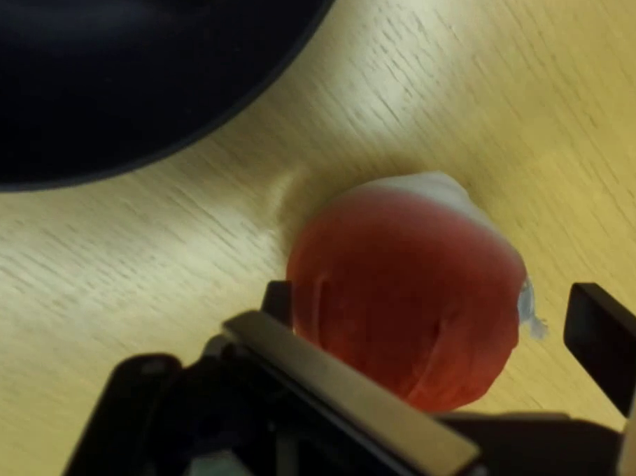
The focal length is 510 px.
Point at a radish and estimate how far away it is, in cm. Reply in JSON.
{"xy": [401, 266], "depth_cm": 14.5}
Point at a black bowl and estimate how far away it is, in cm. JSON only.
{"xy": [59, 98], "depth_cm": 14.6}
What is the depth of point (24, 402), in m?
0.211
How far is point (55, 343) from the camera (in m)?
0.204
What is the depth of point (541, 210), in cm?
21.8
